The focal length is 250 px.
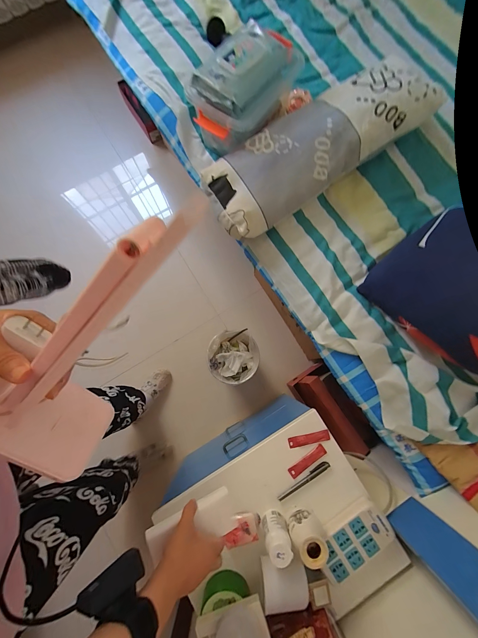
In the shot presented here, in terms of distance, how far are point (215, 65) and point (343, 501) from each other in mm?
1015

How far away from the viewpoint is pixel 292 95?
70.7cm

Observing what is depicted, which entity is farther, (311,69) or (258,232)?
(311,69)

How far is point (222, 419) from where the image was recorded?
1.14 metres

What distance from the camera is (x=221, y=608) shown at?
48.4 cm

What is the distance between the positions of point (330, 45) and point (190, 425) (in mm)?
1443

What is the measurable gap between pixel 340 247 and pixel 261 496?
24.73 inches

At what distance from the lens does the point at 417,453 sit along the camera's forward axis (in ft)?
1.84

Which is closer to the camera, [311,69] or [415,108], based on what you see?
[415,108]

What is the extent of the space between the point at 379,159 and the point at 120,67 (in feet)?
2.72

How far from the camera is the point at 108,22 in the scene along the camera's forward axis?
0.81 meters

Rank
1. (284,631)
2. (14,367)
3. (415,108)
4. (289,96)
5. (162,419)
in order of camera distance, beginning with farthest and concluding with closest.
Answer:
(162,419), (289,96), (415,108), (284,631), (14,367)

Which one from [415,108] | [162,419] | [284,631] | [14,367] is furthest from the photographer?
[162,419]

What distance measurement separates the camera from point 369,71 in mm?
626

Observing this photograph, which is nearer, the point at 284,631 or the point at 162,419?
the point at 284,631

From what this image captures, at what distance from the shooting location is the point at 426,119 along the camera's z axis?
649mm

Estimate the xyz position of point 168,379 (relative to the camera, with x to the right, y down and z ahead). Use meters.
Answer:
(-0.283, 0.243, 1.023)

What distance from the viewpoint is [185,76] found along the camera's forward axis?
0.72 meters

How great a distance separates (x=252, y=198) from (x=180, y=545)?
676 millimetres

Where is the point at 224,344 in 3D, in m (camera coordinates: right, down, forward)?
(-0.054, 0.096, 0.954)

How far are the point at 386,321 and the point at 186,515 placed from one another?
0.57 metres

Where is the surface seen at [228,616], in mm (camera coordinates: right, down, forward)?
(-19, 548, 470)

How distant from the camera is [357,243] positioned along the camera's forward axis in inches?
26.21
